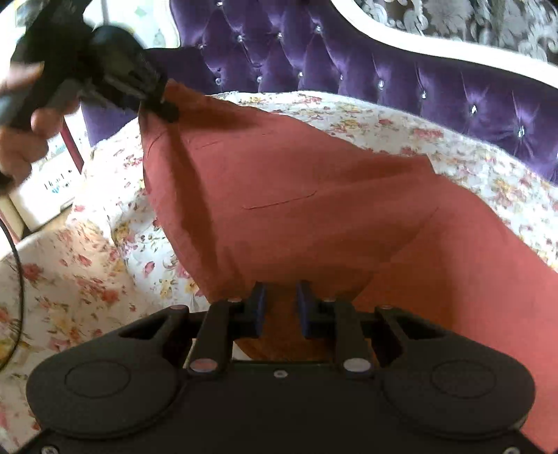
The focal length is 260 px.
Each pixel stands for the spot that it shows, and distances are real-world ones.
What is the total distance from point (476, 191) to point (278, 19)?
0.565 m

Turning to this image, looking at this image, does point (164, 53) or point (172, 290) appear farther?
point (164, 53)

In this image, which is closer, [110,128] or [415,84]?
[415,84]

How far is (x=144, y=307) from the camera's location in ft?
0.600

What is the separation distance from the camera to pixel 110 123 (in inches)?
18.61

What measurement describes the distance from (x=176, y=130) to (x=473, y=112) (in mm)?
467

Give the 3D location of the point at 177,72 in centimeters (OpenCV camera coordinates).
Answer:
(-26.4, -39.5, 53.2)

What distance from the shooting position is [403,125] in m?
0.368

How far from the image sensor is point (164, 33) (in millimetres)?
517

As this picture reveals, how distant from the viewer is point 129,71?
0.153 meters

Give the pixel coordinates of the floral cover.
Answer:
(87, 279)

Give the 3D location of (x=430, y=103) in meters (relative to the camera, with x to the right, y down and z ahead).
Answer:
(0.281, -0.237, 0.392)

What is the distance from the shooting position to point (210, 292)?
0.481 feet

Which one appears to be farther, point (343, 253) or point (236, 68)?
point (236, 68)

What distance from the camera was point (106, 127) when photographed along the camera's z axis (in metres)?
0.474

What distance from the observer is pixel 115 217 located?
0.858 feet

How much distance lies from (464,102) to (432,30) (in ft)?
0.731

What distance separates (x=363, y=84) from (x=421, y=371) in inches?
21.95
